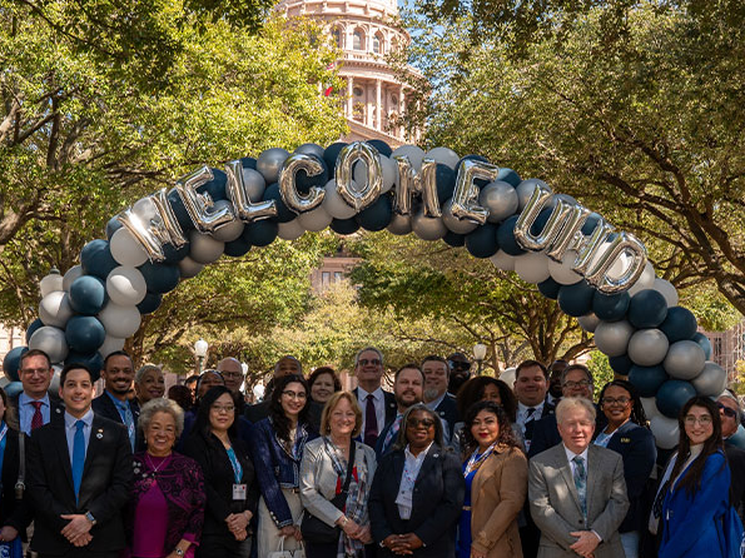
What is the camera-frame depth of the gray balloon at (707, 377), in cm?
821.1
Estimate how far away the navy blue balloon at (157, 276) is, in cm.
869.5
